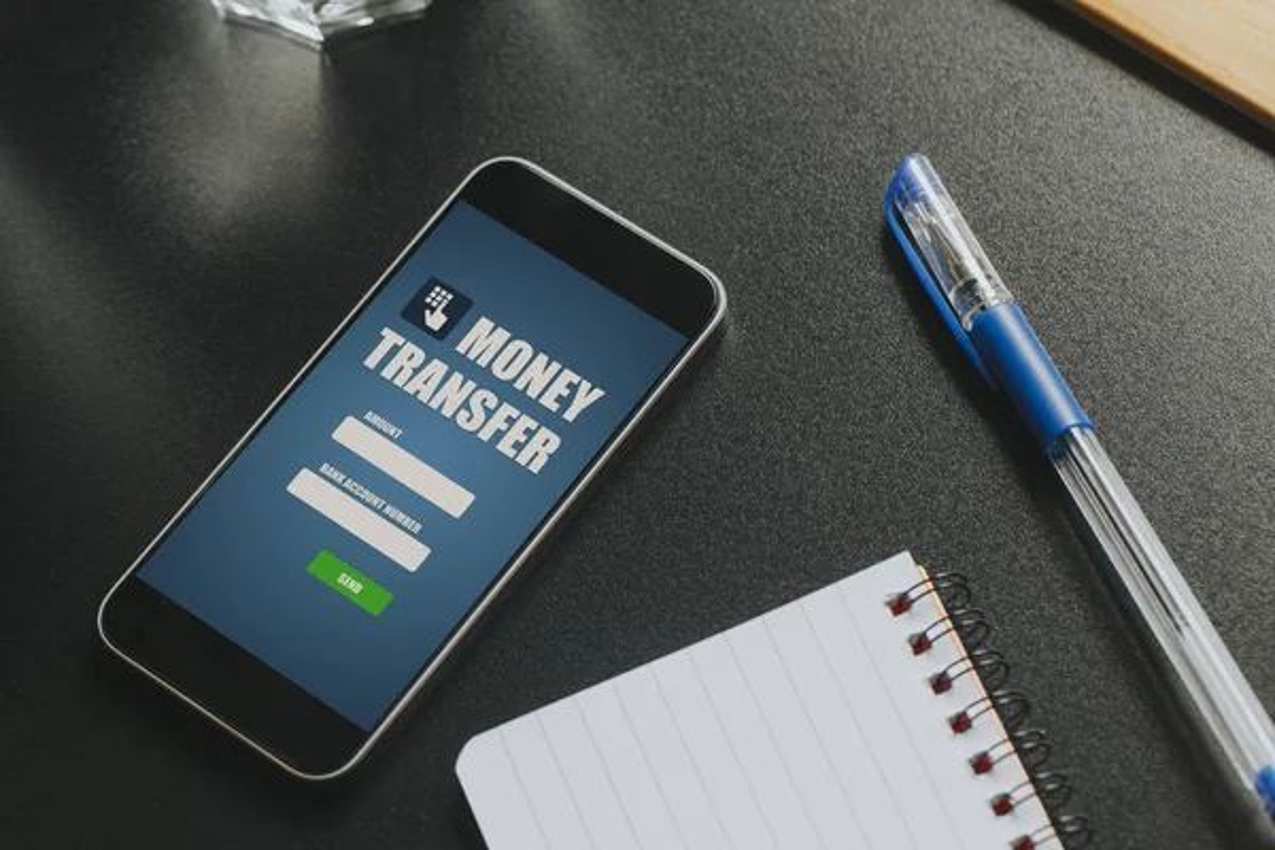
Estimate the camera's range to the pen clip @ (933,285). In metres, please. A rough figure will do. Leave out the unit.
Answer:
0.43
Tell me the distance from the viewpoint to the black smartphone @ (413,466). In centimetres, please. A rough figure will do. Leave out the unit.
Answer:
42
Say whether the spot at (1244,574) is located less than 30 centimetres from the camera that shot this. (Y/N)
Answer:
N
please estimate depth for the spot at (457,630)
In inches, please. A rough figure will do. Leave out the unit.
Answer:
16
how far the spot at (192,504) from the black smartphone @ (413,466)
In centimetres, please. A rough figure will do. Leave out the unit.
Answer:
4
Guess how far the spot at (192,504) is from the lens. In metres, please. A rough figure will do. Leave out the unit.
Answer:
0.42
